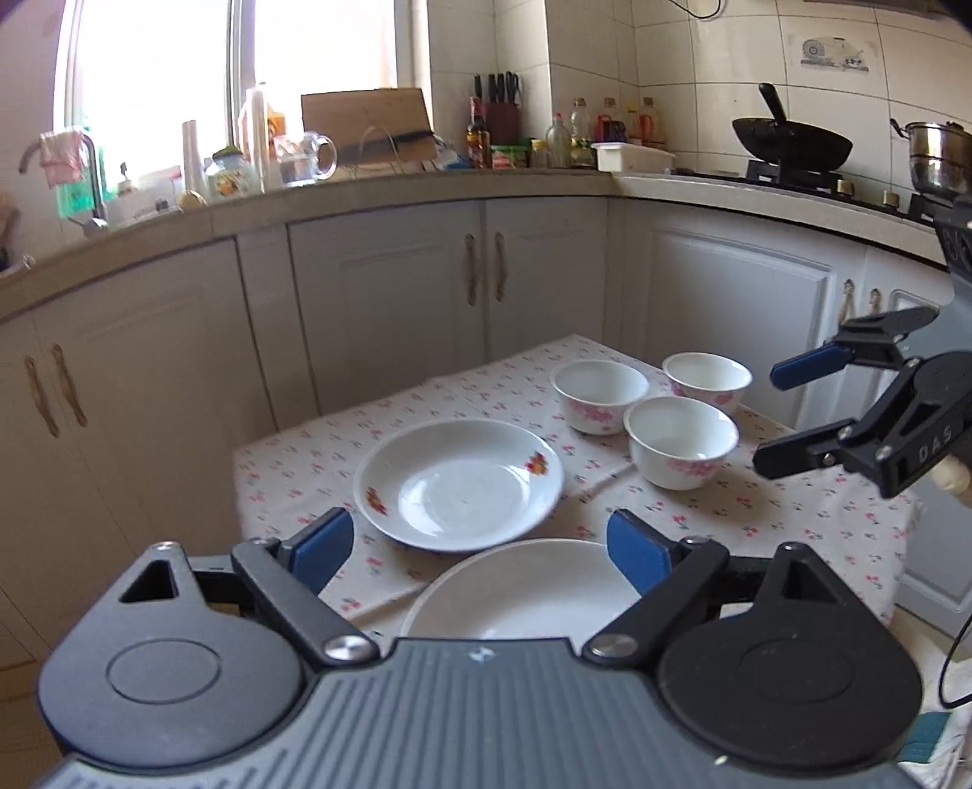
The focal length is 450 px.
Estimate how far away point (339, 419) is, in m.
0.548
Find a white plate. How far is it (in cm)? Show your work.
Position in the image: (457, 486)
Opposite edges: (353, 485), (562, 485)
Size in pixels = 562 - 353 = 209 px
True size: about 18.3 cm
Depth = focal length * true size / size in pixels = 450 * 18.3 / 209 = 39.4 cm
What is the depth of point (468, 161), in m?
1.201
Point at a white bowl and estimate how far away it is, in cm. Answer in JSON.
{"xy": [683, 439], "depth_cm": 43.9}
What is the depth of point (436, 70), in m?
1.107
